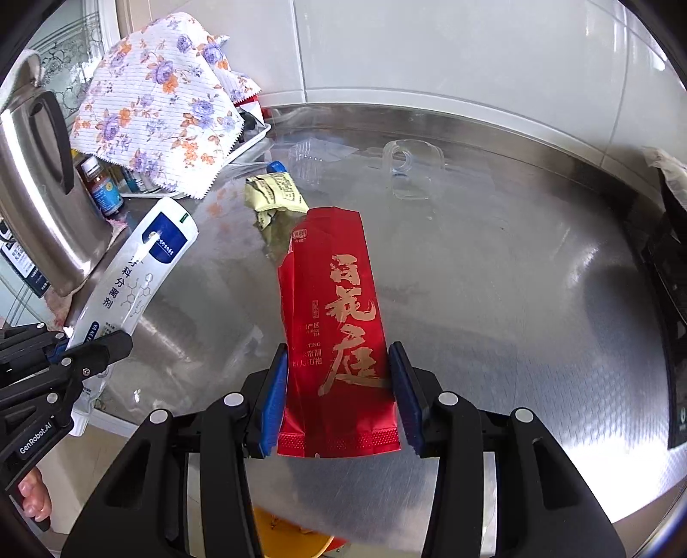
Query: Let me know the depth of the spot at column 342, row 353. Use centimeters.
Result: Looks like 11 centimeters.
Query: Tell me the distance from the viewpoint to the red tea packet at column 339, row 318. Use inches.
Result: About 5 inches from the camera.
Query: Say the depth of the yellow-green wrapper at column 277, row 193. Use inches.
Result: 9 inches from the camera.
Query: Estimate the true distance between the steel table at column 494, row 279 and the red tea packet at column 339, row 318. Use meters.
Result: My estimate is 0.15 meters.
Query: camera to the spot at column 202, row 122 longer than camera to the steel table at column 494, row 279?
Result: Yes
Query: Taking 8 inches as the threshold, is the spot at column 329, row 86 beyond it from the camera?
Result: Yes
